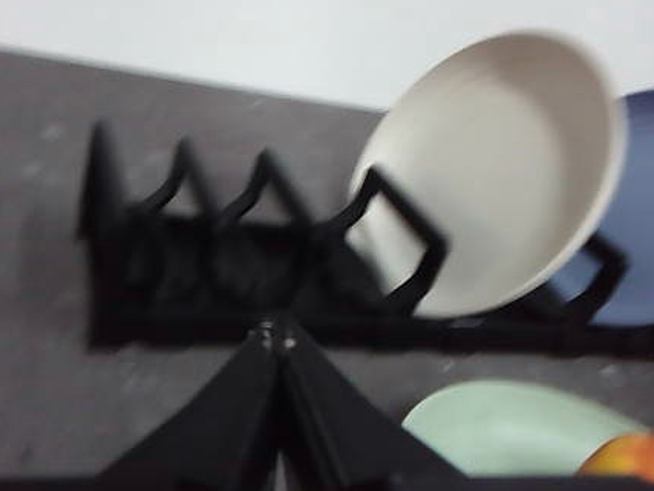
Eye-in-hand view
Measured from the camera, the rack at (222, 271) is forty-one centimetres away.
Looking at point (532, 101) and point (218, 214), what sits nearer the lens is point (218, 214).
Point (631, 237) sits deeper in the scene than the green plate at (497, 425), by twelve centimetres.
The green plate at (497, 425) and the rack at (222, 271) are seventeen centimetres apart.
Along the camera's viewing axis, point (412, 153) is fifty-two centimetres out.
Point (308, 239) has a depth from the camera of thirty-nine centimetres.
